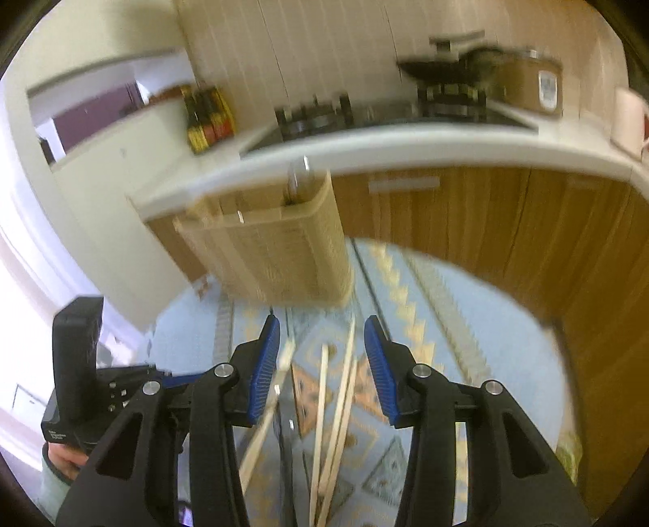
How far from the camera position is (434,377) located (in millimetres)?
74

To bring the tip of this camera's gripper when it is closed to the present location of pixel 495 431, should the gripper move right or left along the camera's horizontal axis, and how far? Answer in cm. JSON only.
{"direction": "right", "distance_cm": 4.8}

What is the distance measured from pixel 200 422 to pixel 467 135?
516mm

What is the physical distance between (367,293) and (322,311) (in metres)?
0.06

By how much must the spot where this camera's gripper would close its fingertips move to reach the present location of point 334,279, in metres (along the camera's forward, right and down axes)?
(0.142, 0.012, -0.020)

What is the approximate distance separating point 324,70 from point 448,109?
0.51 m

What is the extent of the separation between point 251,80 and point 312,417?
1083 mm

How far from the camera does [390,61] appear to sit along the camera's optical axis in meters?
0.67

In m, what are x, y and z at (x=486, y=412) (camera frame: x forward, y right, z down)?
(0.055, 0.050, 0.046)

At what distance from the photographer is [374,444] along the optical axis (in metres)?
0.18

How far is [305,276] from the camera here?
0.27m

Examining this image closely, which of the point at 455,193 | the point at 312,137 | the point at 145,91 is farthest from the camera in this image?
the point at 145,91

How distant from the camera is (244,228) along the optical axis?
0.743 ft

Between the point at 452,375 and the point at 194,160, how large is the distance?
883 millimetres

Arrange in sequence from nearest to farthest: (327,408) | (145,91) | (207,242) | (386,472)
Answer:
1. (386,472)
2. (327,408)
3. (207,242)
4. (145,91)

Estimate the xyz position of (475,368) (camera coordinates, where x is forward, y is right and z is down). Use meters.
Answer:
(0.205, 0.155, 0.106)

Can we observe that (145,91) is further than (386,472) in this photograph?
Yes

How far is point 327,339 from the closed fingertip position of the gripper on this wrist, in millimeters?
156

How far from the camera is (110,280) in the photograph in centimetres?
46.3

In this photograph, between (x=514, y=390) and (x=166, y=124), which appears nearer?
(x=514, y=390)

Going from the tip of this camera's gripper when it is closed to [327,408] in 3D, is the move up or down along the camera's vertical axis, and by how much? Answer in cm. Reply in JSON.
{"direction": "down", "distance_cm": 10.7}

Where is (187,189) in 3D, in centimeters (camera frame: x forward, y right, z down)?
(49.9, -31.4, -17.4)

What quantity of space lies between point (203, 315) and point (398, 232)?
1.408 ft

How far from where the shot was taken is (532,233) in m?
0.47

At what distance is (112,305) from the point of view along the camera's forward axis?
46.4 cm

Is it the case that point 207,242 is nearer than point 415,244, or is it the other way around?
point 207,242

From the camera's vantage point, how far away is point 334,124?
544mm
